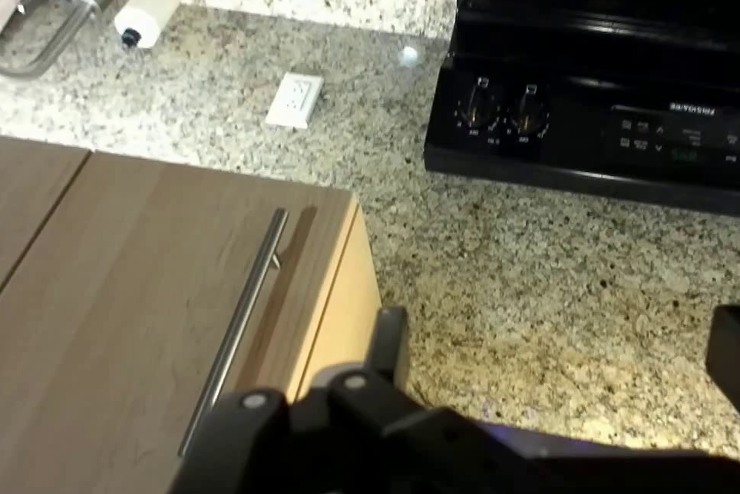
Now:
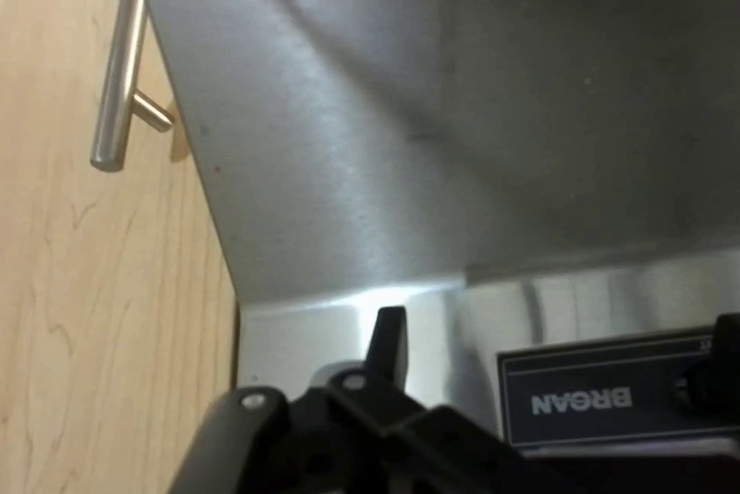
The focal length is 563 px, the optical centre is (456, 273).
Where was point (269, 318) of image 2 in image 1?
out of view
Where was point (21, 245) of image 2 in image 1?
[89, 467]
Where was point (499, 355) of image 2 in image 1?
out of view
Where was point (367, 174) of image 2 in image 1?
out of view
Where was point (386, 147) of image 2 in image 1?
out of view
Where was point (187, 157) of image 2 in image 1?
hidden
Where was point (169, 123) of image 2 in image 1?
hidden
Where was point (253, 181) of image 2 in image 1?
out of view
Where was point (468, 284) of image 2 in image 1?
out of view
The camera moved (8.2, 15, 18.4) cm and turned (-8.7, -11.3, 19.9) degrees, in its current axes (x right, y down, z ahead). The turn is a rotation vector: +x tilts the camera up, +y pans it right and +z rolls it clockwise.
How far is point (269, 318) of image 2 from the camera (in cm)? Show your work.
Match in image 1: out of view, so can't triangulate
Depth by eye ≈ 21.1 cm
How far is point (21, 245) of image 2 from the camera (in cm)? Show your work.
Match in image 1: (89, 467)
Lens distortion: small
Corrected for the turn = (89, 467) rotated by (8.7, 11.3, -19.9) degrees = (302, 444)
Disparity in x = 302 - 21 = 281 px
Pixels from centre = 302 - 456 = -154 px
Depth = (focal length × move right - pixels from centre × move ahead) / disparity = (563 × 8.2 - (-154) × 18.4) / 281 = (4616.6 - (-2833.6)) / 281 = 7450.2 / 281 = 26.5 cm
